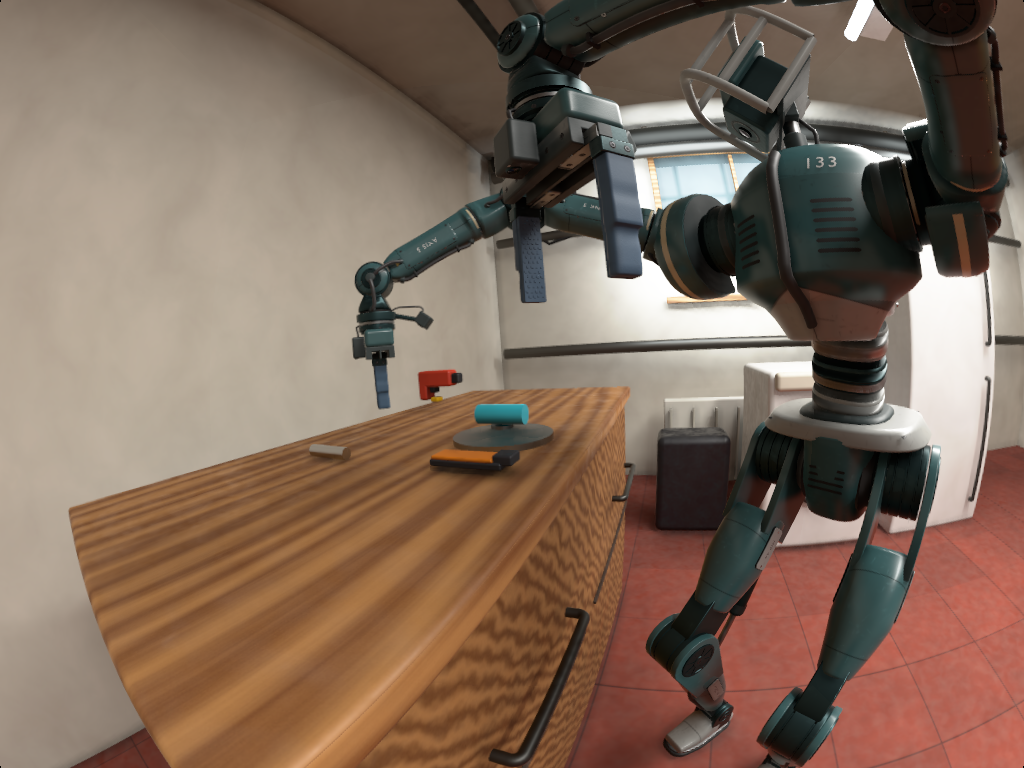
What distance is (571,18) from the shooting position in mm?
182

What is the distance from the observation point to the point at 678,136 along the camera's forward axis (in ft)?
7.006

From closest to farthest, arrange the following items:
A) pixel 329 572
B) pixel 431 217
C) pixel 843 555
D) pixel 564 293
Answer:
1. pixel 329 572
2. pixel 843 555
3. pixel 431 217
4. pixel 564 293

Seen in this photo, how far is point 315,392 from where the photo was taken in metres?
1.364

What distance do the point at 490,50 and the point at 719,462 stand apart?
7.901ft

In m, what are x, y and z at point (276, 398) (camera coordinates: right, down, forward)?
(-0.836, 0.051, 1.191)

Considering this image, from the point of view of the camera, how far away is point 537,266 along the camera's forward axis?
312mm

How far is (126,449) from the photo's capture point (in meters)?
0.663

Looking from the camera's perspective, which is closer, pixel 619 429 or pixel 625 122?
pixel 619 429

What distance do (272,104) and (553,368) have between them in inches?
95.93

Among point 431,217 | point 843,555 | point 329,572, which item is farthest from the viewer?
point 431,217

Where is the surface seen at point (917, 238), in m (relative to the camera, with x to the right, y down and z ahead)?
(0.441, -0.158, 0.228)

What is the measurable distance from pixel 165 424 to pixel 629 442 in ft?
8.830

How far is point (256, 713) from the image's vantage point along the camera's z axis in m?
0.110

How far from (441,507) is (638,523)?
185.1 cm

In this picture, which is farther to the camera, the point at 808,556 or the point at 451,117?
the point at 451,117

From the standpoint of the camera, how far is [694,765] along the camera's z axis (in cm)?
52.6

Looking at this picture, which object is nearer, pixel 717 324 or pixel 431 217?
pixel 431 217

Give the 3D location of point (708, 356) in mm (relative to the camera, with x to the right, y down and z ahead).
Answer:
(1359, -190, 2423)

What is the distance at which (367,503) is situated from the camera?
16.08 inches

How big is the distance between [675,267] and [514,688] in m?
0.620

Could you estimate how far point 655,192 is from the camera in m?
2.350

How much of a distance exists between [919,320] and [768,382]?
2.933 ft
